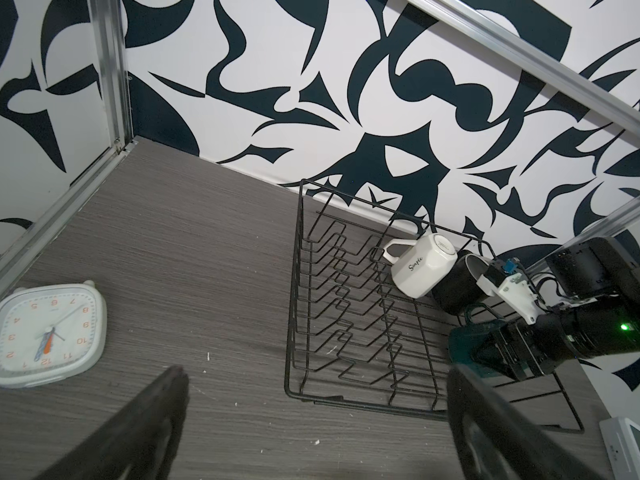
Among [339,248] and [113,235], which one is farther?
[339,248]

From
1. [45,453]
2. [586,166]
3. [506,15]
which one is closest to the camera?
[45,453]

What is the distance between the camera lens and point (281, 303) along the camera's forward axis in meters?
0.458

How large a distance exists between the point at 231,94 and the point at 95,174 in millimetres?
305

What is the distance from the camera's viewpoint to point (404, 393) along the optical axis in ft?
1.473

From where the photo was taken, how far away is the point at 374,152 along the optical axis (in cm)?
61.3

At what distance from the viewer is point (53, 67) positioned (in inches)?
14.56

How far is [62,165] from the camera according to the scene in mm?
445

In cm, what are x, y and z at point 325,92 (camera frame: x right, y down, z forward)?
(1.1, -27.5, 52.2)

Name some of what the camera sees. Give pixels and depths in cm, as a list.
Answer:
- black mug (456, 287): 53.1 cm
- white mug (420, 266): 50.1 cm
- white clock (42, 335): 28.1 cm

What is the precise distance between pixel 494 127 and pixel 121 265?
2.415 feet

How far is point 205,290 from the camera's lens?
41.7 centimetres

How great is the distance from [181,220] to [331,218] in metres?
0.322

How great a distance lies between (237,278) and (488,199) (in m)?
0.652

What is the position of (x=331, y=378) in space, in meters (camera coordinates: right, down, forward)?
(0.017, 0.197, 0.417)

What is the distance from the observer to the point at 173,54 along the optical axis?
1.548ft

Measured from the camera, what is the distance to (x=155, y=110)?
54.1cm

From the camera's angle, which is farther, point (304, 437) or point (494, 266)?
point (494, 266)
